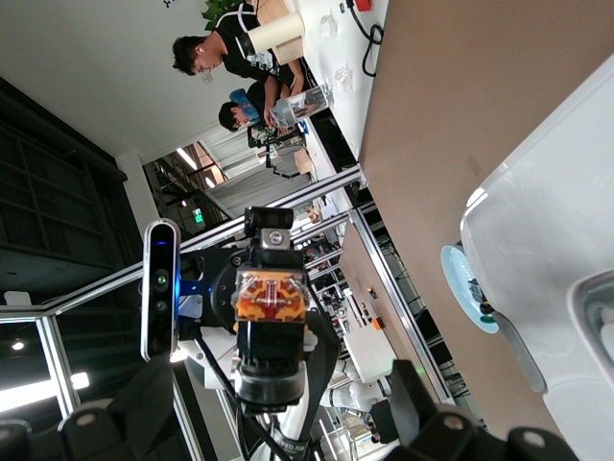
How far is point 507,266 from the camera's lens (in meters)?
0.24

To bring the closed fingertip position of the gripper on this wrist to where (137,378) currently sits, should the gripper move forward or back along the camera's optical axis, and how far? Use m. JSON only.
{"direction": "back", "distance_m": 0.035}

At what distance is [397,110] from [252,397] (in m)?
0.67

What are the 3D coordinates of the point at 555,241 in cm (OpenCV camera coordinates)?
(12.6, 0.5, 18.9)

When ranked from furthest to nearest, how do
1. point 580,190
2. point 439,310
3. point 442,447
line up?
point 439,310, point 580,190, point 442,447

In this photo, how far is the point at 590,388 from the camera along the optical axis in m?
0.22

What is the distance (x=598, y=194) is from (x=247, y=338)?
16.9 centimetres

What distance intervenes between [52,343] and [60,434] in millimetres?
1365

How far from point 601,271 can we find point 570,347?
0.07m

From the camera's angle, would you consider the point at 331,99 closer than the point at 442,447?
No

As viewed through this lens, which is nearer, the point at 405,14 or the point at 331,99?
the point at 405,14

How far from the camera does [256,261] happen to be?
0.20 meters

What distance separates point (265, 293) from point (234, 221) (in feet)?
3.47

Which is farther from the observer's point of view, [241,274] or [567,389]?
[567,389]

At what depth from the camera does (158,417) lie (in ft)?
0.44

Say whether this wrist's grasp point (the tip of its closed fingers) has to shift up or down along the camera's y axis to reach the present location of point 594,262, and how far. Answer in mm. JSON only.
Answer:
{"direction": "up", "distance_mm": 45}

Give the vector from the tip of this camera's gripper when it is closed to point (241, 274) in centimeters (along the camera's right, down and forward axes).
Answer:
(-2.4, -3.8, 2.8)

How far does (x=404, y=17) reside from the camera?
1.824ft

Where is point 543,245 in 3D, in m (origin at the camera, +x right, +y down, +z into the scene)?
(0.127, 0.007, 0.200)

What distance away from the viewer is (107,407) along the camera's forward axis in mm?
112

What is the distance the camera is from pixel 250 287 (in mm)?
183

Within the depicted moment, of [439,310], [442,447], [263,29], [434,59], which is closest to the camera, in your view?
[442,447]

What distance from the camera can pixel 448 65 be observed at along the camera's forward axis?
0.50 meters

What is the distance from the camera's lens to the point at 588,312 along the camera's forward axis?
0.633 ft

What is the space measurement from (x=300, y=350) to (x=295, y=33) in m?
1.21

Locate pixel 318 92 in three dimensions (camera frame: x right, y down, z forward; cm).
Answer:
(2.8, -45.1, 120.0)

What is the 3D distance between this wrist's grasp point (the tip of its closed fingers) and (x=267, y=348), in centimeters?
2.3
